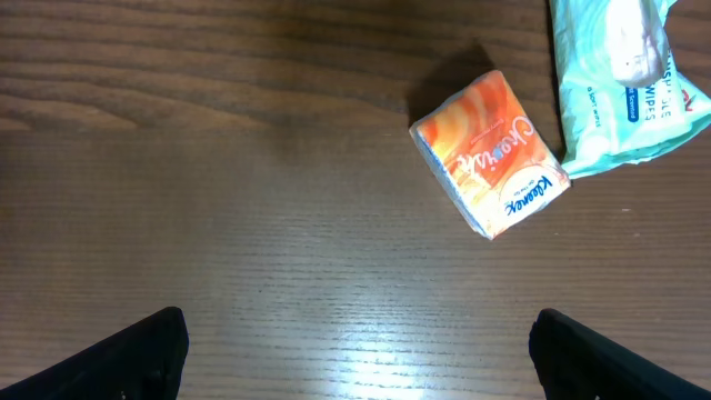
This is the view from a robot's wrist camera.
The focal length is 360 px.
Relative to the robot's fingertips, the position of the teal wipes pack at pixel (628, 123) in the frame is higher.
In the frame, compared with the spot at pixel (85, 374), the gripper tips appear higher.
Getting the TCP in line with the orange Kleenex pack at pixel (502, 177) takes 73 mm right and 3 mm up.
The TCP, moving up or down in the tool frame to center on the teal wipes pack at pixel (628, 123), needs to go 28 mm up.
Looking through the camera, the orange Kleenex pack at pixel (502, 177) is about 182 mm away.
